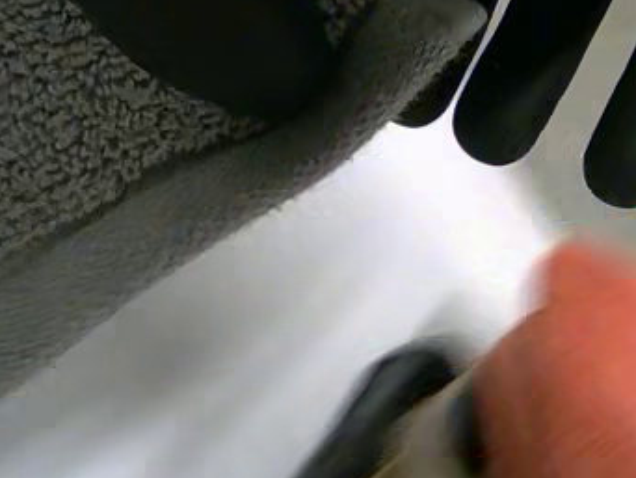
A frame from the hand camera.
> camera to point column 462, row 358 distance pls
Report lengths in cm. Leave out the unit.
35.1
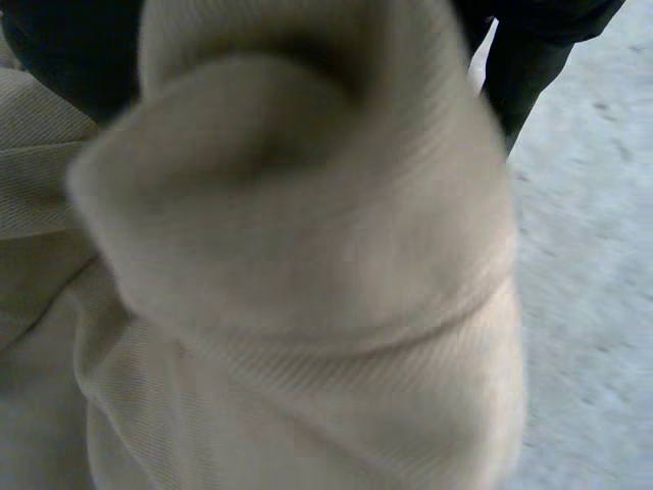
> camera to point column 613, row 70 distance pls
Report lengths in cm. Leave out the unit.
63.1
